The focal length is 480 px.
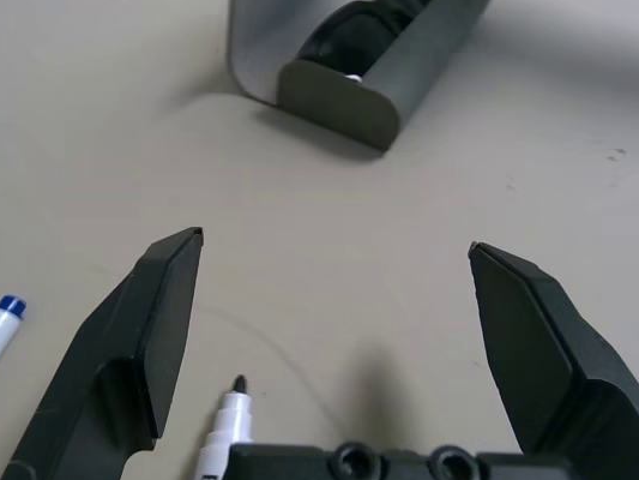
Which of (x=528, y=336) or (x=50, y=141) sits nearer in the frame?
(x=528, y=336)

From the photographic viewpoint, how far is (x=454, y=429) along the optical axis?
138 millimetres

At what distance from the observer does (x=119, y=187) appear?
0.182m

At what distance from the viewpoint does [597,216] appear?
0.622 feet

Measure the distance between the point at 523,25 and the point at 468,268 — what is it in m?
0.182

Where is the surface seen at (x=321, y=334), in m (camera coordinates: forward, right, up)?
(0.152, 0.001, -0.030)

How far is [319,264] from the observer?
0.168 meters

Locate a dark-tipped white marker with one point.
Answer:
(225, 448)

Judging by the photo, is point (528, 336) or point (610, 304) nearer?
point (528, 336)

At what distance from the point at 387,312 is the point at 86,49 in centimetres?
20.2

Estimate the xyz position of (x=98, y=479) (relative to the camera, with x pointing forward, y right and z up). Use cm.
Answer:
(7.4, -3.5, -3.8)

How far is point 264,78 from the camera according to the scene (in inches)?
8.92

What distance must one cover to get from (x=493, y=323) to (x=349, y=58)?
15.0cm

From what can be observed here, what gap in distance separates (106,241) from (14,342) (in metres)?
0.044

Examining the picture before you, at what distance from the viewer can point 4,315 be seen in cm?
14.4

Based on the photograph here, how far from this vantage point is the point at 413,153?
0.205 meters

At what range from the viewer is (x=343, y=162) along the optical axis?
200mm

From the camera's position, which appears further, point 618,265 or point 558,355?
point 618,265
